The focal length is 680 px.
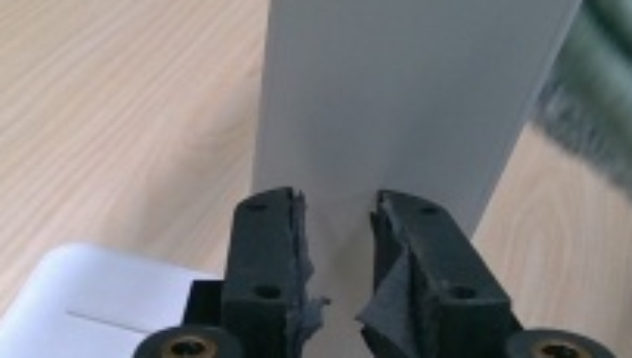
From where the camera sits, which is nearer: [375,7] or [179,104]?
[375,7]

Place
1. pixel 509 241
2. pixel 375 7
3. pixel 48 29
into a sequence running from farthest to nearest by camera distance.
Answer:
pixel 48 29 > pixel 509 241 > pixel 375 7

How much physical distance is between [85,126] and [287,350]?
33.9cm

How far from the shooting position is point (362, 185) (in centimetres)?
12.0

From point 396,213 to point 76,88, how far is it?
13.73 inches

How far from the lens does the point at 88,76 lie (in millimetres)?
420

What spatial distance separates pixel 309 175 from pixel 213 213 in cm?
23.5

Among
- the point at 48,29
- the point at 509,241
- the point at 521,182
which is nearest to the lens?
the point at 509,241

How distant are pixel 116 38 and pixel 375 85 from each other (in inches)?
15.40

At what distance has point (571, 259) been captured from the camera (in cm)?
36.3

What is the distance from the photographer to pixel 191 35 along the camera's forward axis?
18.52 inches

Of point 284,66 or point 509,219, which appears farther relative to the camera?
point 509,219

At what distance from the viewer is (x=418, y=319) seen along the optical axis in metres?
0.084

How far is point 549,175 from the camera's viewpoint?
0.412 m

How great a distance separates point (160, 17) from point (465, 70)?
0.421 meters

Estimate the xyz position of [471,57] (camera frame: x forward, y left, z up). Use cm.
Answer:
(9.5, -2.1, 1.7)

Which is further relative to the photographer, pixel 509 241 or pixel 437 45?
pixel 509 241

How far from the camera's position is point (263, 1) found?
0.520 metres

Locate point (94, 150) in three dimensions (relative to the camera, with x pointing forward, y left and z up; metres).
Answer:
(0.372, 0.123, 0.016)

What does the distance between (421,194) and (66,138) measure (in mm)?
303

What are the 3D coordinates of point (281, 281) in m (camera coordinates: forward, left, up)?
(0.081, 0.004, -0.012)

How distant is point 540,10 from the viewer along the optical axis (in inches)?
3.49

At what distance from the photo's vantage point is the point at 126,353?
0.281 meters
